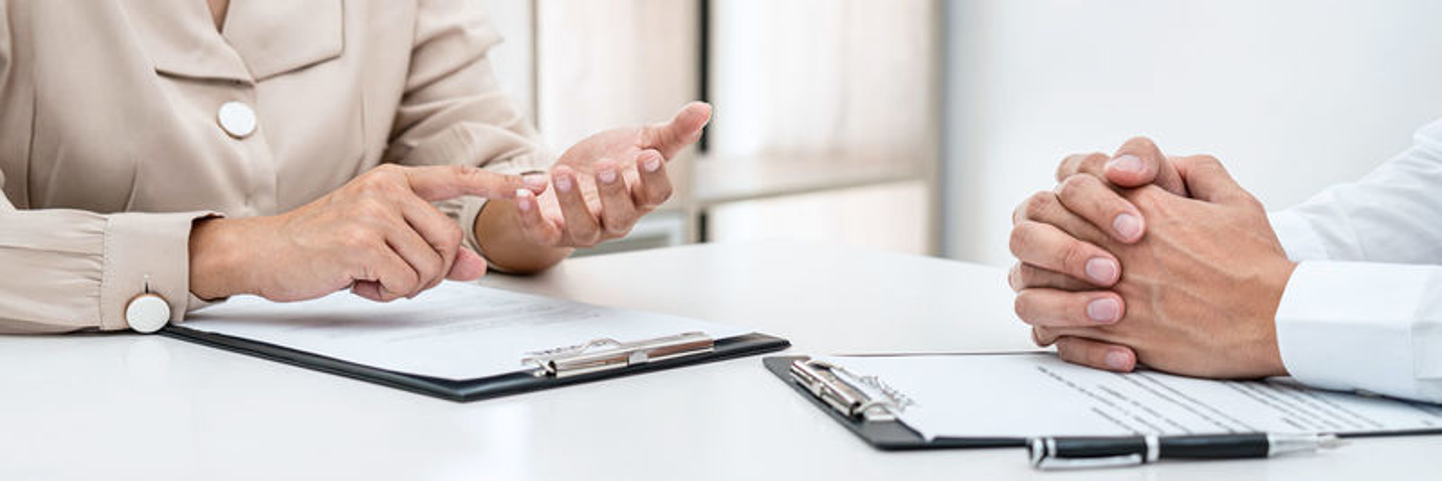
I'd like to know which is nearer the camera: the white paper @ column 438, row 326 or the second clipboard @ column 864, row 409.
second clipboard
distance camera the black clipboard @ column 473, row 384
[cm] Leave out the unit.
92.9
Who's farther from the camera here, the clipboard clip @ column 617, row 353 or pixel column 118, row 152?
pixel column 118, row 152
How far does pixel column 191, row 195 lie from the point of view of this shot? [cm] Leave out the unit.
130.1
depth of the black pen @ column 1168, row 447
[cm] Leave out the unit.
82.2
